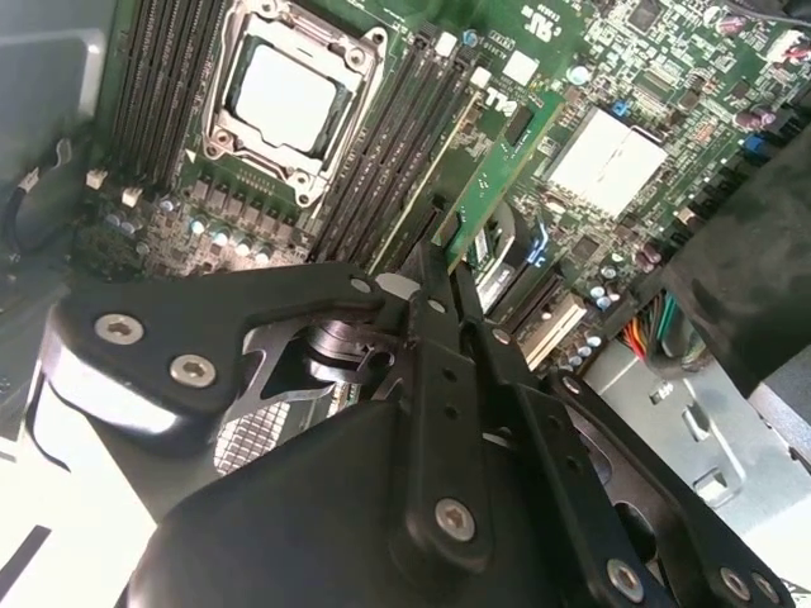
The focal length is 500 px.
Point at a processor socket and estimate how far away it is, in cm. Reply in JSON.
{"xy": [285, 95], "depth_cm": 25.0}
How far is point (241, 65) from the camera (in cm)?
24.8
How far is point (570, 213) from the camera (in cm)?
27.8
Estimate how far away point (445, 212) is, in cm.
27.8
